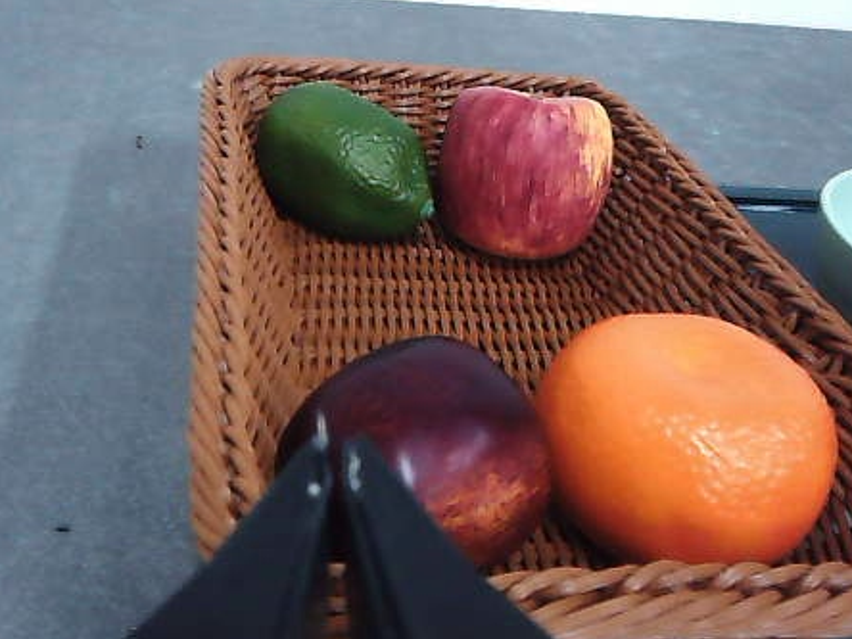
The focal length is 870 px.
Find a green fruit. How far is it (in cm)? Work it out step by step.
Pixel: (344, 160)
Opposite edges: (260, 122), (430, 212)
Apparent size = sqrt((430 - 260)^2 + (212 - 122)^2) = 192 px
True size ≈ 8.1 cm
Depth = focal length * true size / apparent size = 870 * 8.1 / 192 = 36.7 cm
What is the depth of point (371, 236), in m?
0.362
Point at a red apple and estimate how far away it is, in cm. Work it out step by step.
Pixel: (522, 167)
Opposite edges: (441, 164), (608, 186)
Apparent size = sqrt((608 - 441)^2 + (186 - 164)^2) = 168 px
True size ≈ 6.7 cm
Depth = focal length * true size / apparent size = 870 * 6.7 / 168 = 34.7 cm
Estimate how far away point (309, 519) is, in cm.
10.0
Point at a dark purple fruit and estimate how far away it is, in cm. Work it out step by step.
Pixel: (438, 440)
Opposite edges: (323, 382), (549, 492)
Apparent size = sqrt((549 - 323)^2 + (492 - 382)^2) = 251 px
True size ≈ 6.1 cm
Depth = focal length * true size / apparent size = 870 * 6.1 / 251 = 21.1 cm
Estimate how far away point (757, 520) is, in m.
0.207
